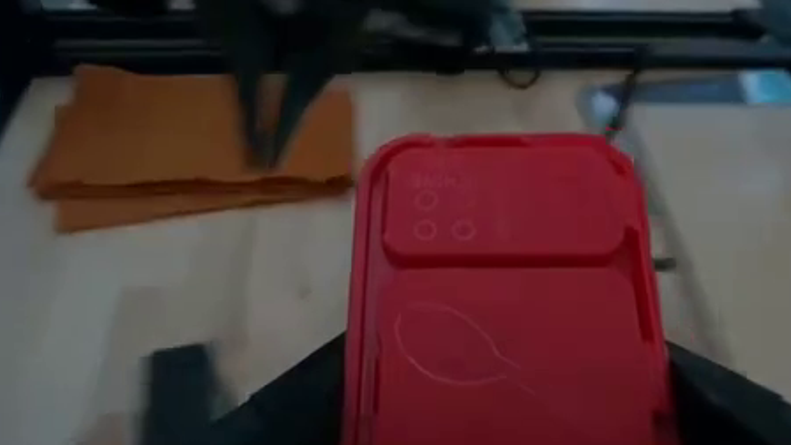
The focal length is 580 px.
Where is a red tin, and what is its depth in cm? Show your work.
Location: (507, 336)
Edges: (346, 344), (664, 344)
Span in the image = 664 − 346 = 318 px
Actual span ≈ 4.6 cm
Depth = focal length × actual span ÷ span in the image = 580 × 4.6 ÷ 318 = 8.4 cm
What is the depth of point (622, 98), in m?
0.53
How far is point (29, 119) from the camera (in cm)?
47.0
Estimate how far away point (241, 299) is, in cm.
38.1
